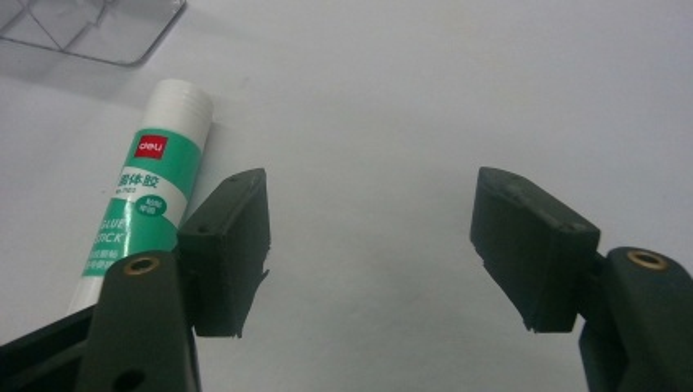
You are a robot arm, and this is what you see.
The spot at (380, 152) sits 6 inches from the camera.
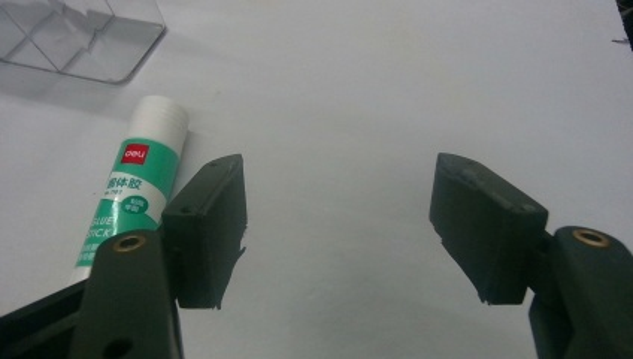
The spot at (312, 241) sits 6 inches from the camera.
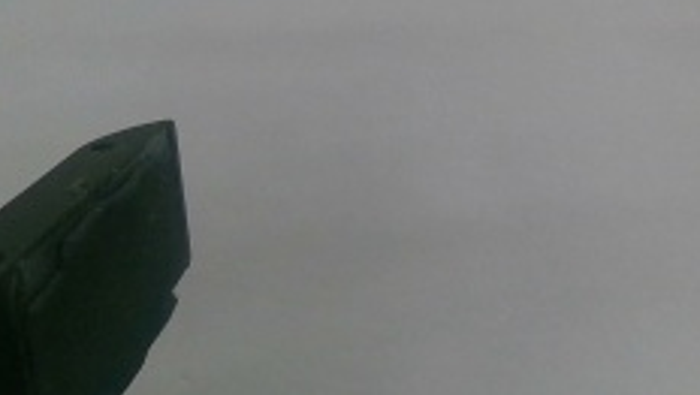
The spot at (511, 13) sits 8 inches from the camera.
